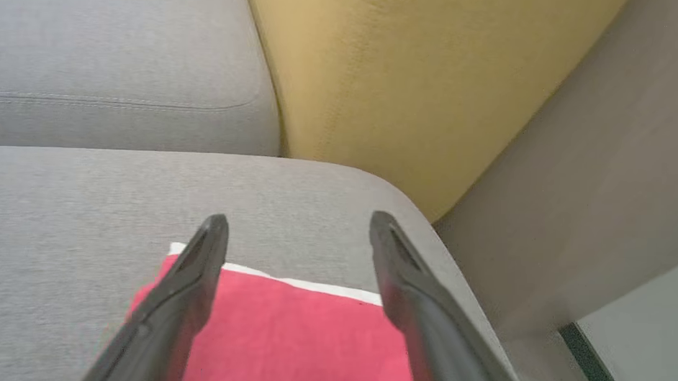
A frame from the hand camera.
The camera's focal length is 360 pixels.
Operator: hey which is further back, point x=297, y=11 or point x=553, y=11
Robot: point x=297, y=11
Operator: When you look at this photo, can you tell me which of the two, the yellow back cushion seen at x=409, y=37 or point x=566, y=78, is positioned farther away from the camera that took it?
Robot: point x=566, y=78
Operator: Length of the straight line joining the yellow back cushion seen at x=409, y=37 and point x=269, y=264, in inches?
Robot: about 10.1 in
Operator: How far away does point x=245, y=135 sit from the point where this was shot, in inches?
Robot: about 17.0 in
Operator: At what distance from the camera does point x=459, y=126 appear, in inches?
Robot: about 18.0 in
Operator: Find the distance between point x=60, y=277 and the camera. Answer in inches.
Robot: about 7.1 in
Operator: Give an estimate of the distance between point x=553, y=11 and point x=245, y=135. Answer in inches.
Robot: about 13.8 in
Operator: Can you estimate how far point x=60, y=277 is from point x=297, y=11, in inches?
Robot: about 16.6 in
